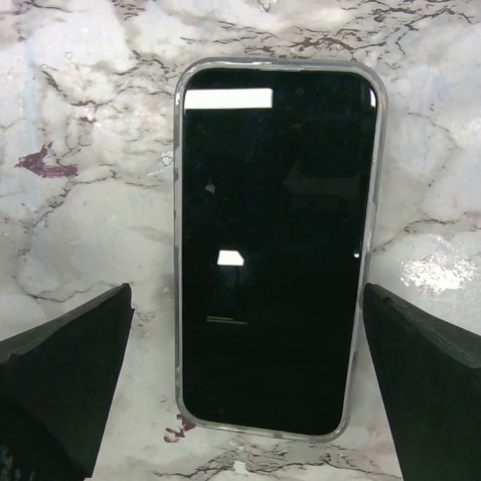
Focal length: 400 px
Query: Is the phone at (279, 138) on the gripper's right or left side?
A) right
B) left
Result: A
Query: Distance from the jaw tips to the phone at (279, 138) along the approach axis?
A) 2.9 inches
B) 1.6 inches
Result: B
